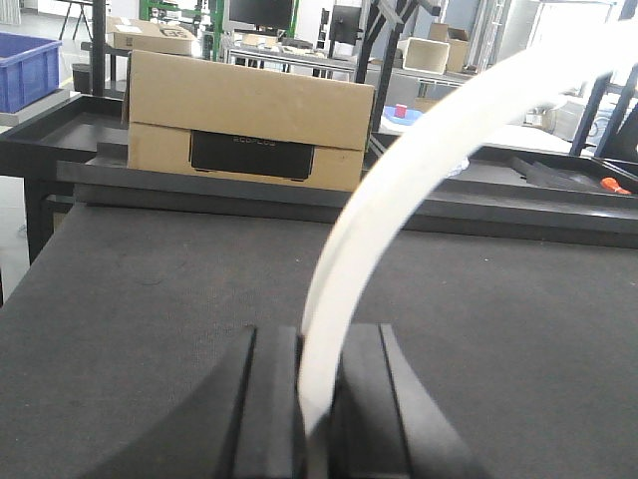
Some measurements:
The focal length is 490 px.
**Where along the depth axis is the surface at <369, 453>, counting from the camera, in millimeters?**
71

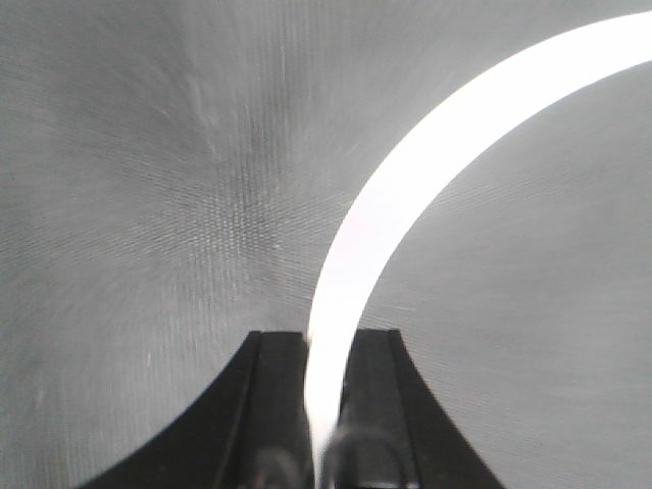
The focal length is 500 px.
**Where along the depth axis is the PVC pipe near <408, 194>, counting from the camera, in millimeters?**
96

